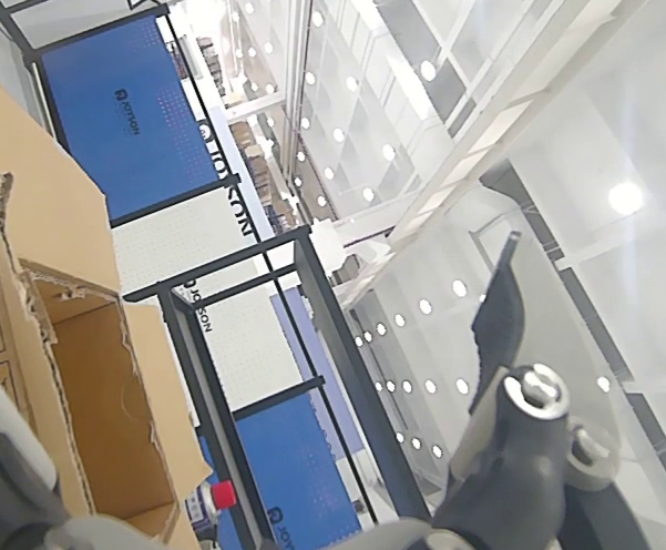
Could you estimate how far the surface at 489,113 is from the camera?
The z-distance from the camera to the surface at 489,113 is 534.2 cm.
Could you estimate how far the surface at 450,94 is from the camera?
The z-distance from the camera to the surface at 450,94 is 556.9 cm.
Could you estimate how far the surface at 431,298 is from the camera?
The z-distance from the camera to the surface at 431,298 is 657.1 cm.
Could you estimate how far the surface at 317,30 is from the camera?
The z-distance from the camera to the surface at 317,30 is 558.6 cm.
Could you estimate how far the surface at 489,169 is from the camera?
The z-distance from the camera to the surface at 489,169 is 603.2 cm.
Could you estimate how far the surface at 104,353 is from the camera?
The z-distance from the camera to the surface at 104,353 is 56.1 cm.
